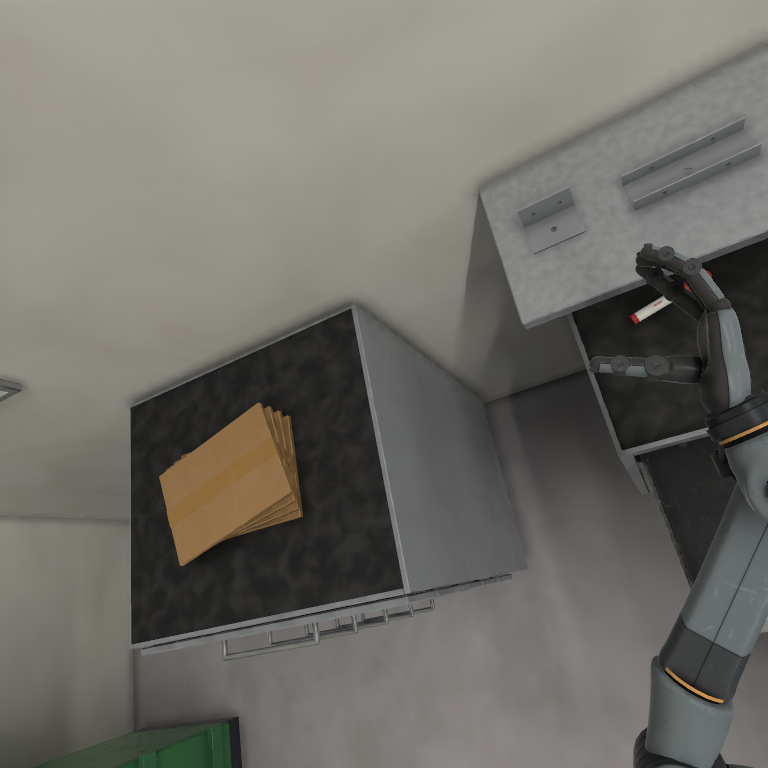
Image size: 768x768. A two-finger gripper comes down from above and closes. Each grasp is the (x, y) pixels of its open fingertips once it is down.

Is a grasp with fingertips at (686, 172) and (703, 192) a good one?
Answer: Yes

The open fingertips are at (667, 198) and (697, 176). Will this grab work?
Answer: No

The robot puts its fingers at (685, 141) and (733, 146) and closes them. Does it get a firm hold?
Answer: Yes

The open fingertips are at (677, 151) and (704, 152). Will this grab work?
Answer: No

